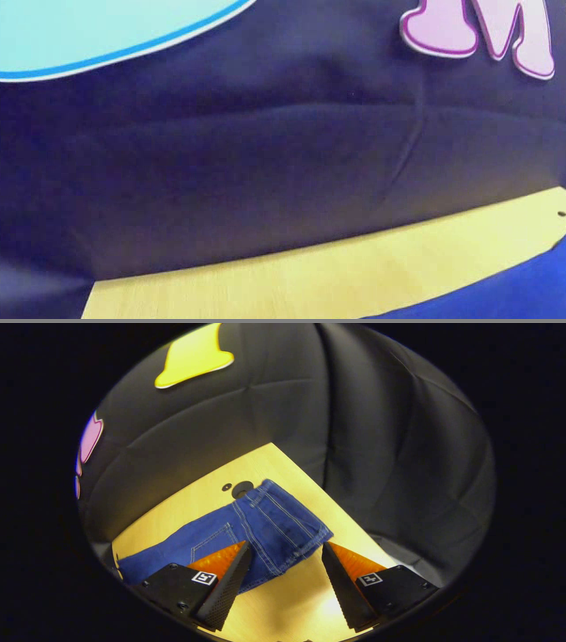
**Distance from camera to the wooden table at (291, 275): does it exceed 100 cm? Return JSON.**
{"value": false}

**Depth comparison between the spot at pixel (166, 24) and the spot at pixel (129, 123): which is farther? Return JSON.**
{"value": "spot at pixel (129, 123)"}

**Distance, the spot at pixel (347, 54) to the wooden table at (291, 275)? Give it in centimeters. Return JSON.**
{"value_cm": 32.8}

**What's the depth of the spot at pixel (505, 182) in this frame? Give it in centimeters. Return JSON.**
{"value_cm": 47.0}

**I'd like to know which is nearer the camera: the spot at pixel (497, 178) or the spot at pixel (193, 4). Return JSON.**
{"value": "spot at pixel (193, 4)"}

